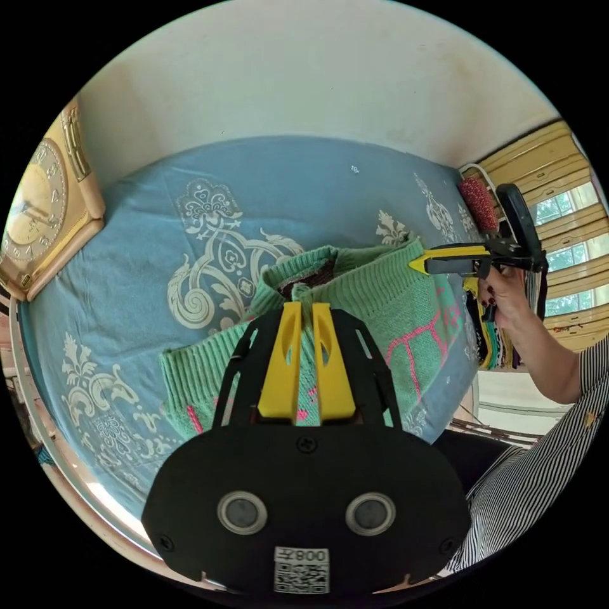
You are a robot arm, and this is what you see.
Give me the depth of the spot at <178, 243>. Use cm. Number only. 24.3
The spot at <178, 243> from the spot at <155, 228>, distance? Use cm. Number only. 6.2
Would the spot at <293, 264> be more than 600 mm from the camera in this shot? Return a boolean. False
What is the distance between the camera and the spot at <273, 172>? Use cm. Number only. 31.2
